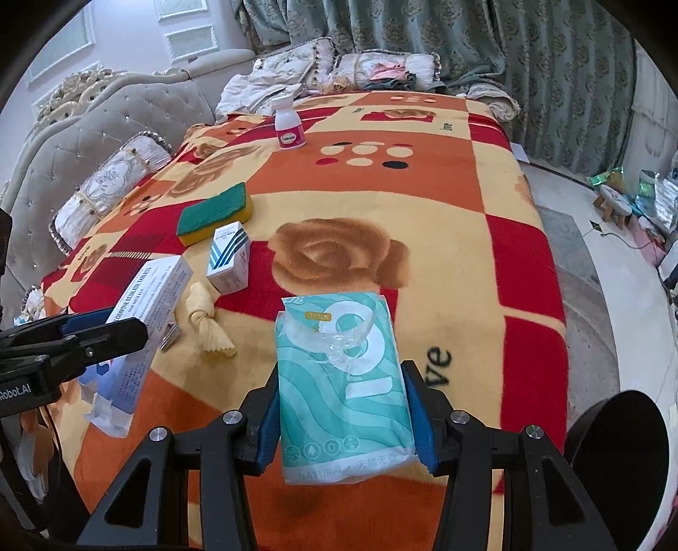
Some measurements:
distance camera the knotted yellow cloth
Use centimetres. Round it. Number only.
19

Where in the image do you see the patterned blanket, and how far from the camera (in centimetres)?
(424, 204), 26 cm

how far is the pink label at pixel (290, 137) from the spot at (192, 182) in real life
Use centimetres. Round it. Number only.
21

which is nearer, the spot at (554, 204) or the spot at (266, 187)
spot at (266, 187)

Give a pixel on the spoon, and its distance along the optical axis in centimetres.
not in frame

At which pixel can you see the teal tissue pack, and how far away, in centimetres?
(343, 381), 9 cm

